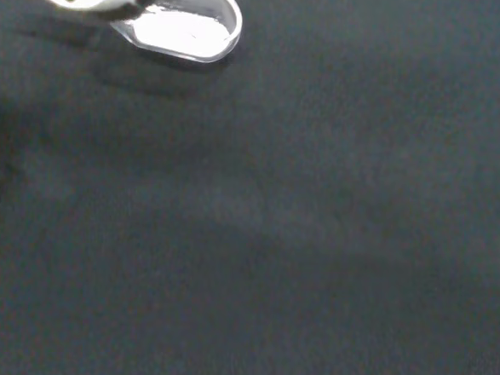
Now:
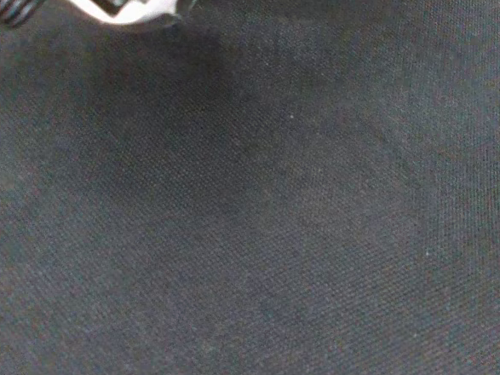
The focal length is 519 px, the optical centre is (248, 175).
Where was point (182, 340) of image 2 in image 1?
[145, 268]
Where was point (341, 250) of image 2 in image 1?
[226, 227]
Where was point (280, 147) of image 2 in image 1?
[200, 175]
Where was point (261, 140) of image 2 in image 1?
[190, 171]
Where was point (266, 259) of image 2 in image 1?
[188, 231]
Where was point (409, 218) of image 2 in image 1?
[261, 212]
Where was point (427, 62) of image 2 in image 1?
[282, 129]
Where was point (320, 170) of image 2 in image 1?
[219, 187]
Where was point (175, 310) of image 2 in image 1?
[142, 254]
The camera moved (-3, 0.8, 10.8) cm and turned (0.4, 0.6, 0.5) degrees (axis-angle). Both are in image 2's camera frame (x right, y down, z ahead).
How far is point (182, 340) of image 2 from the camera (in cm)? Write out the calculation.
Match in image 1: (145, 268)
Lens distortion: small
With the camera's turn undone = (145, 268) rotated by (-0.4, -0.6, -0.5) degrees = (140, 273)
Disparity in y = 273 - 340 = -67 px
Pixels from centre = 273 - 175 = 98 px
Depth = (focal length * move down - pixels from centre * move ahead) / disparity = (519 * 0.8 - 98 * 10.8) / (-67) = (415.2 - 1058.4) / (-67) = -643.2 / (-67) = 9.6 cm
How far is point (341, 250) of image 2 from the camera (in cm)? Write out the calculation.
Match in image 1: (226, 227)
Lens distortion: small
With the camera's turn undone = (226, 227) rotated by (-0.4, -0.6, -0.5) degrees = (221, 231)
Disparity in x = 221 - 341 = -120 px
Pixels from centre = 221 - 248 = -27 px
Depth = (focal length * move right - pixels from centre * move ahead) / disparity = (519 * (-3) - (-27) * 10.8) / (-120) = (-1557 - (-291.6)) / (-120) = -1265.4 / (-120) = 10.5 cm
